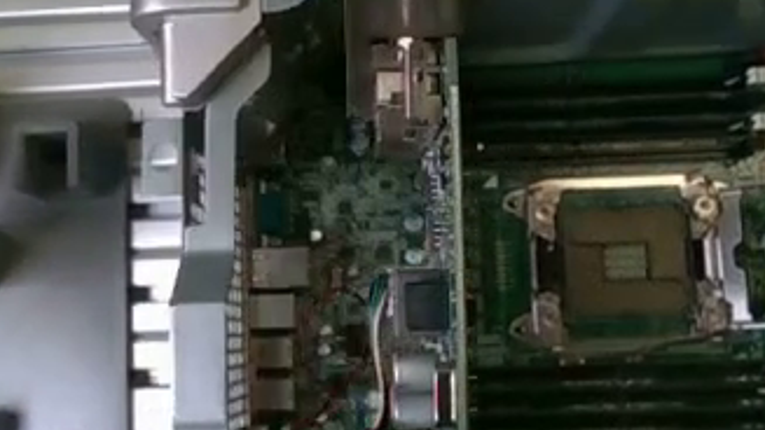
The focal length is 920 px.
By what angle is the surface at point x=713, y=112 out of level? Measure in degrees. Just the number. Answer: 5
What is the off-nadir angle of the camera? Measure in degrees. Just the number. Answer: 8
